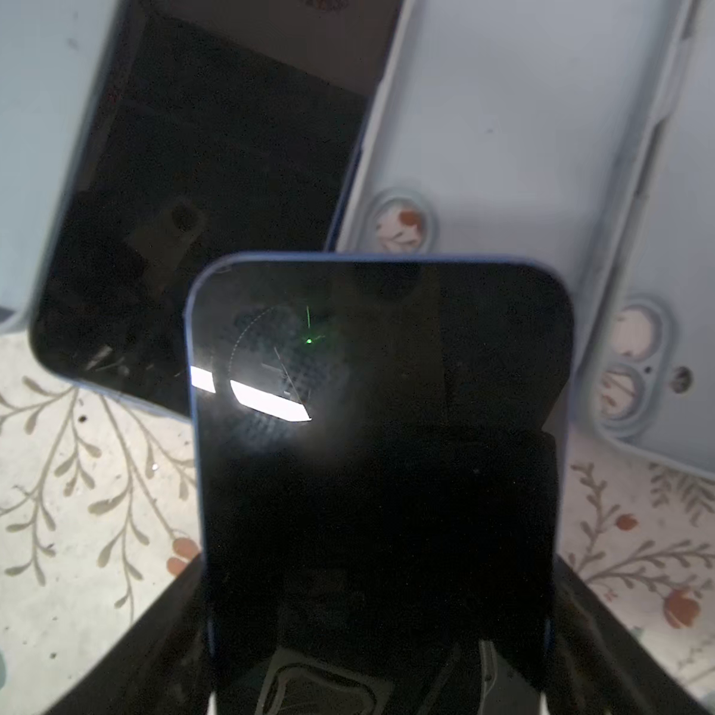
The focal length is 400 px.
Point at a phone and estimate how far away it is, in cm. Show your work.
Position in the image: (377, 378)
Opposite edges: (198, 484), (559, 484)
Size in the image = 559 - 198 = 361 px
Physical size: about 6.8 cm
Depth = focal length * physical size / size in the image = 400 * 6.8 / 361 = 7.5 cm
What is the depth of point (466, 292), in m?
0.07
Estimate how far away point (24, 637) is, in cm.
12.7
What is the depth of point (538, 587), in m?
0.08
